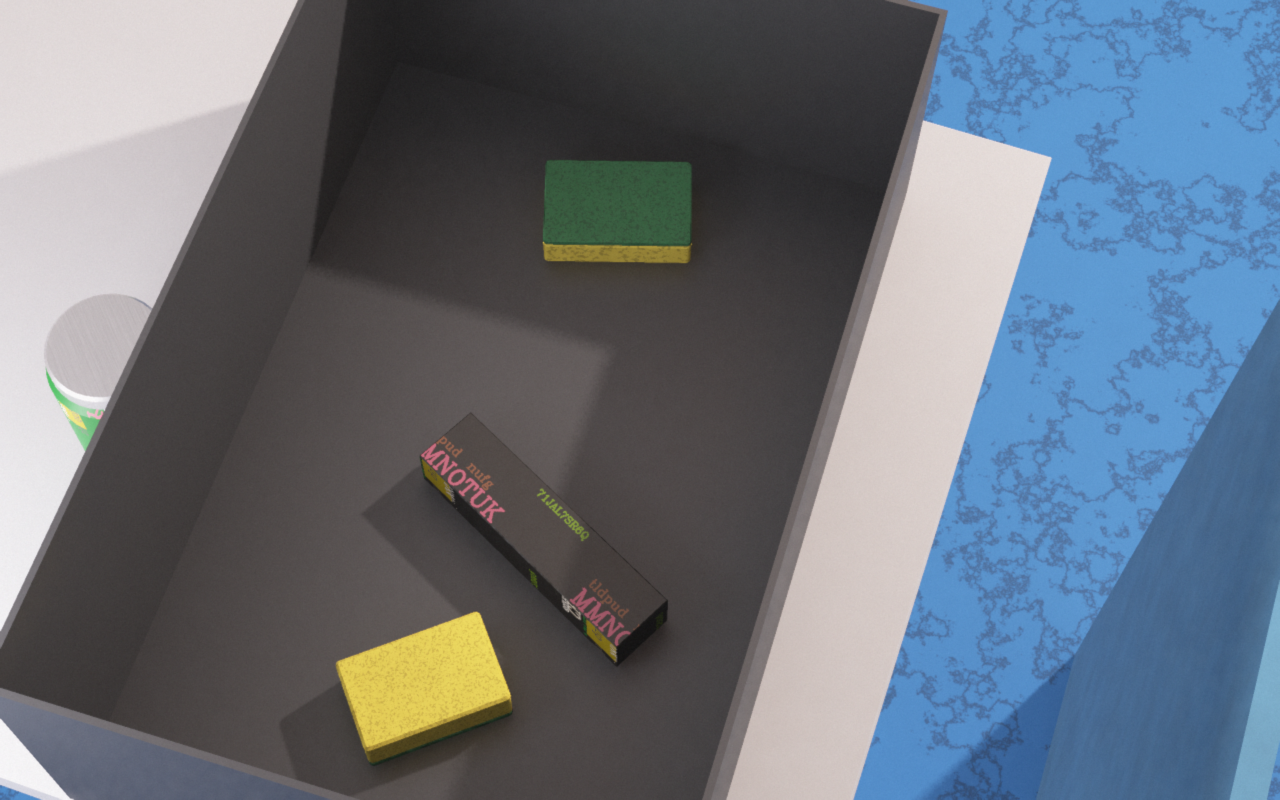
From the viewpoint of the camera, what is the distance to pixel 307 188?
145.7cm

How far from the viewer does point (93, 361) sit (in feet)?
4.293

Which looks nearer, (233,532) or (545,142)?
(233,532)

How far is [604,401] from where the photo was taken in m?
1.462

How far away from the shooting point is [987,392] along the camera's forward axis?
252.3cm

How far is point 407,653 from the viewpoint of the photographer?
134.2 centimetres

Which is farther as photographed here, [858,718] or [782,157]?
[782,157]

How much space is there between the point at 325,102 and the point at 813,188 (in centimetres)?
36.0

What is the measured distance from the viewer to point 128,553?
51.47 inches

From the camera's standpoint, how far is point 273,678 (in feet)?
4.498

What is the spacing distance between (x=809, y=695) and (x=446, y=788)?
24.3 centimetres

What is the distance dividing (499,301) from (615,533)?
197 millimetres

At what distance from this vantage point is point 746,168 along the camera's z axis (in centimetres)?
154.8

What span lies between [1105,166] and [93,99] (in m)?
1.483

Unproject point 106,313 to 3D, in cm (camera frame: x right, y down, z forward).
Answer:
(-33.6, -5.5, 132.4)

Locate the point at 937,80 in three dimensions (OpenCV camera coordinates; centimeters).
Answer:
(38.6, -41.4, 272.3)

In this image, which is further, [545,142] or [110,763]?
[545,142]
